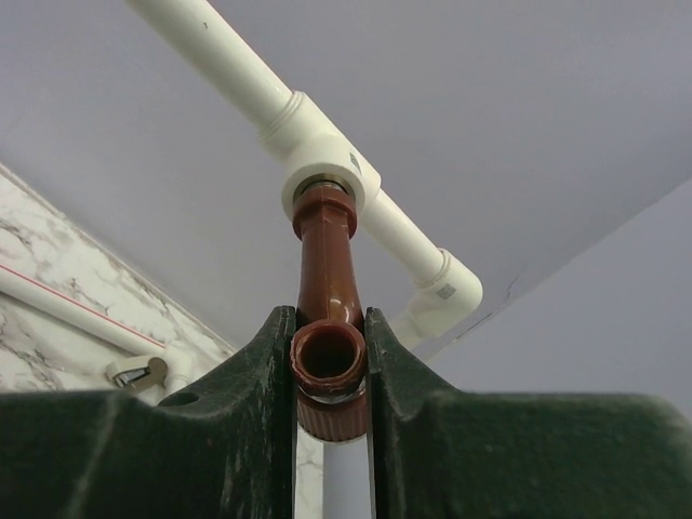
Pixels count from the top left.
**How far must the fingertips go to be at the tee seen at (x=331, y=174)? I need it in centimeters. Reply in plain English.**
From the end effector fingertips to the tee seen at (x=331, y=174) it is 6 cm.

